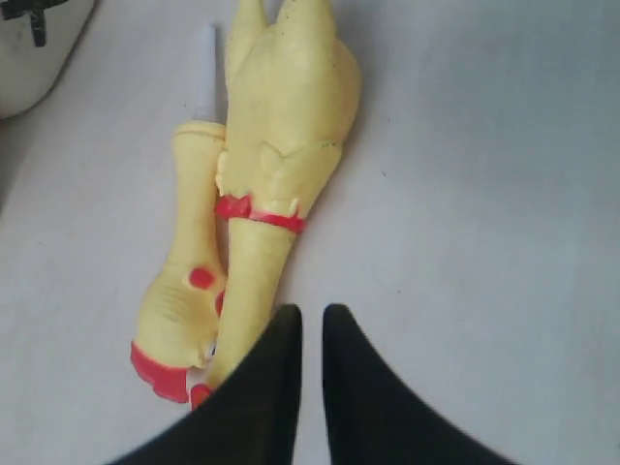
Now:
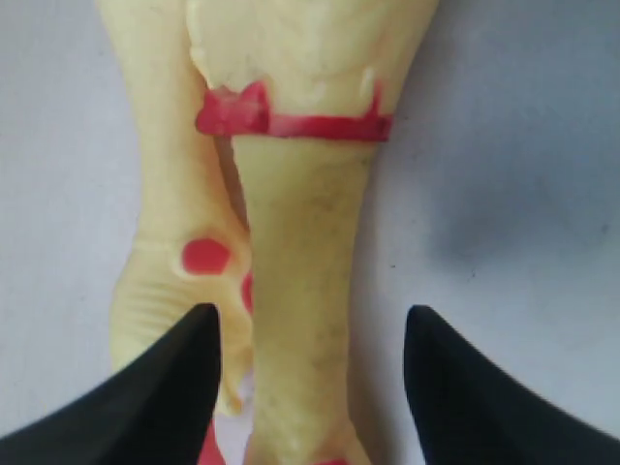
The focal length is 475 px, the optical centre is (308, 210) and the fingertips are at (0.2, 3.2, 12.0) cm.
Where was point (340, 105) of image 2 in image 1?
[281, 211]
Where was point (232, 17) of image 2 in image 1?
[242, 166]
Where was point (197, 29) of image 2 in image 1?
[221, 167]
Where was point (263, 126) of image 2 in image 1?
[247, 215]
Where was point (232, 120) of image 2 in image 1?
[233, 210]
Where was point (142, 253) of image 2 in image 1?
[168, 272]
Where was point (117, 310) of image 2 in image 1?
[149, 299]
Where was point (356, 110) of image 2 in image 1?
[288, 214]
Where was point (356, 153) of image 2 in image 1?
[285, 230]
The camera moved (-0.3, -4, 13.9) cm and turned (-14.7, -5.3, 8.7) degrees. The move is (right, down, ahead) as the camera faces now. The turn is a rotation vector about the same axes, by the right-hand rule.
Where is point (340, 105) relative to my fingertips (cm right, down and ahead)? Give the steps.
Same point in image 1: (281, 211)
Lens distortion: small
With the camera's turn undone = (281, 211) rotated by (14.7, 5.3, -8.7) degrees = (316, 88)
Shift in x = 316 - 340 = -24 px
Pixels from centre = 316 - 308 = 8 px
Depth = (focal length * move right - pixels from centre * move ahead) / shift = (475 * (-0.3) - 8 * 13.9) / (-24) = (-142.5 - 111.2) / (-24) = -253.7 / (-24) = 10.6 cm
Right of the camera = (x - centre x) * depth / focal length = (340 - 308) * 10.6 / 475 = 0.7 cm
Down from the camera = (y - centre y) * depth / focal length = (105 - 210) * 10.6 / 475 = -2.3 cm
From the fingertips = (right, down, depth) - fingertips = (0.7, -2.3, 10.6) - (0.2, 3.2, 12.0) = (0.5, -5.5, -1.4) cm
Between the fingers? no
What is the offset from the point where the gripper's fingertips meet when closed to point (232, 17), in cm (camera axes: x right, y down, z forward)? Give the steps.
Same point in image 1: (242, 166)
Lens distortion: small
With the camera's turn undone = (242, 166) rotated by (14.7, 5.3, -8.7) degrees = (268, 47)
Shift in x = 268 - 232 = 36 px
Pixels from centre = 268 - 308 = -40 px
Depth = (focal length * move right - pixels from centre * move ahead) / shift = (475 * (-0.3) - (-40) * 13.9) / 36 = (-142.5 - (-556)) / 36 = 413.5 / 36 = 11.5 cm
Right of the camera = (x - centre x) * depth / focal length = (232 - 308) * 11.5 / 475 = -1.8 cm
Down from the camera = (y - centre y) * depth / focal length = (17 - 210) * 11.5 / 475 = -4.7 cm
From the fingertips = (right, down, depth) - fingertips = (-1.8, -4.7, 11.5) - (0.2, 3.2, 12.0) = (-2.0, -7.9, -0.5) cm
Between the fingers? no
